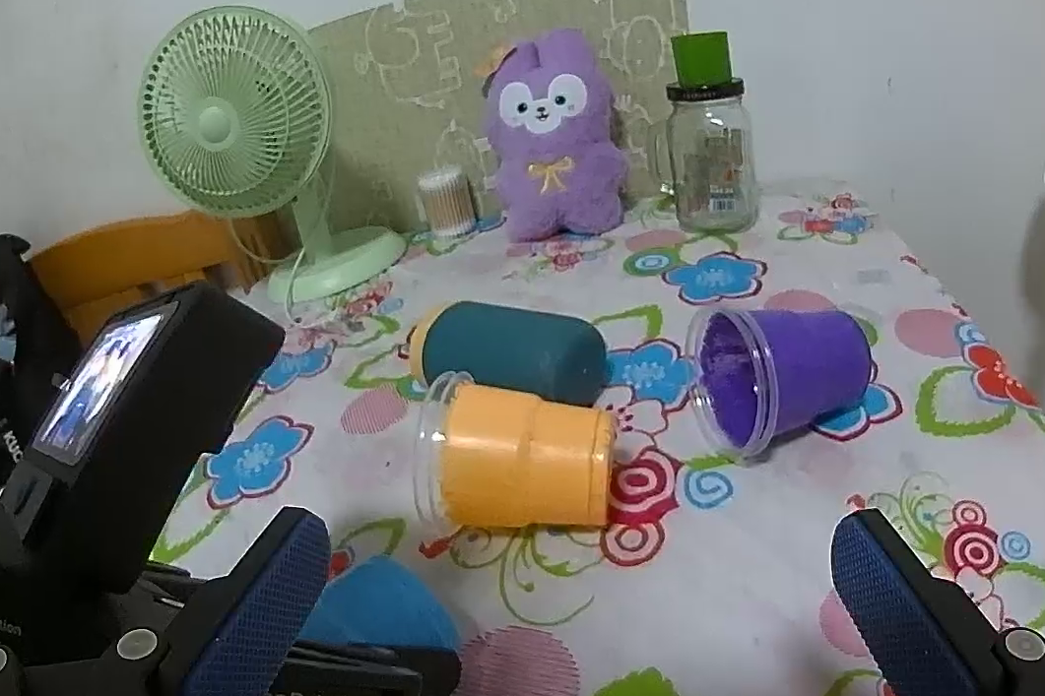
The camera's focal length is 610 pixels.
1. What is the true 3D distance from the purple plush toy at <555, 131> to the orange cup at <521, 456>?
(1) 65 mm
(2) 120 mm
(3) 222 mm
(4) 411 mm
4
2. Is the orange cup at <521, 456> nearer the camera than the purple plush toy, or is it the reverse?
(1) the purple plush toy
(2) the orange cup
2
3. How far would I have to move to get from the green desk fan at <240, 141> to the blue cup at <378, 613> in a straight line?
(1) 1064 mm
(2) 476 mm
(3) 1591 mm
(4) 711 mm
2
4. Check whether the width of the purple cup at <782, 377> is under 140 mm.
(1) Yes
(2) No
1
